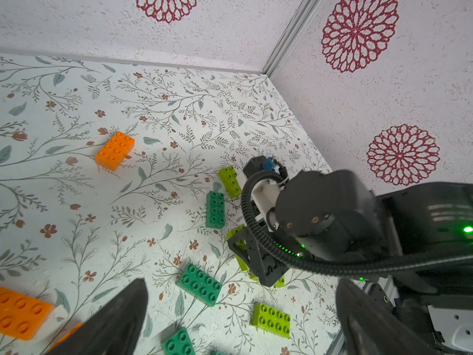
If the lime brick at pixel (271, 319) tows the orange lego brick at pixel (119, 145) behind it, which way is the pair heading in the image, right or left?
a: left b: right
b
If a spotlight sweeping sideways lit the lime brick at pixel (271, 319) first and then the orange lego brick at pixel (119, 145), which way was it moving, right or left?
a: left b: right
a
